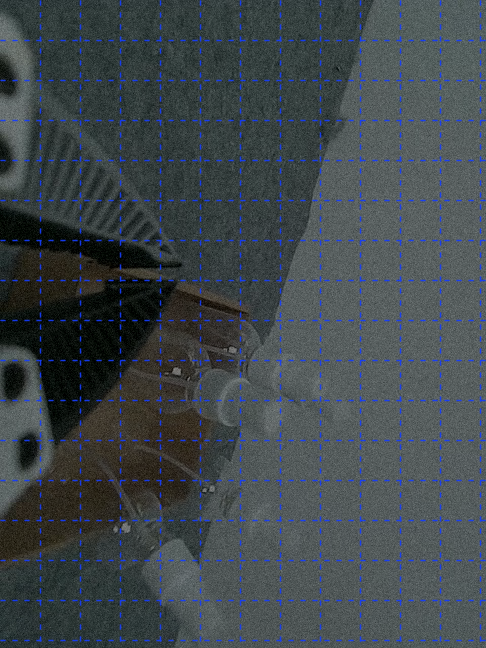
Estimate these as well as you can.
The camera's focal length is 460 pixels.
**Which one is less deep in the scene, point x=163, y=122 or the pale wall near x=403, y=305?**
point x=163, y=122

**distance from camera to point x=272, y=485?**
47.3 cm

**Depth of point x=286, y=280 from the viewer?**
47.4 cm

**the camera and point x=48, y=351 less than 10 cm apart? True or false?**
true

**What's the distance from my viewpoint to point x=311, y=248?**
49.1 cm

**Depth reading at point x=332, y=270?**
47.7 cm

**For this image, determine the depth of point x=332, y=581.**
42.6 cm

